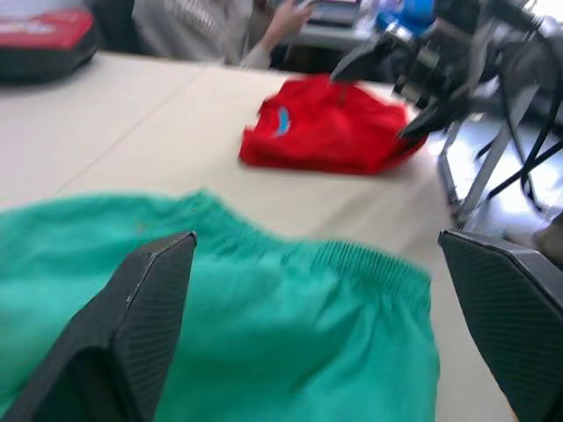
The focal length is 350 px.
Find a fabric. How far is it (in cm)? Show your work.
Position in the image: (215, 31)
Opposite edges: (139, 34), (263, 34)
Size in the image = 263 − 139 = 124 px
True size ≈ 33.9 cm
Depth = focal length × true size ÷ size in the image = 350 × 33.9 ÷ 124 = 95.7 cm
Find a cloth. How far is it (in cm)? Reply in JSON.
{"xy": [361, 362], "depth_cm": 20.3}
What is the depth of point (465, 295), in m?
0.087
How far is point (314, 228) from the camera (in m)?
0.332
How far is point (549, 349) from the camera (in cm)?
6.1
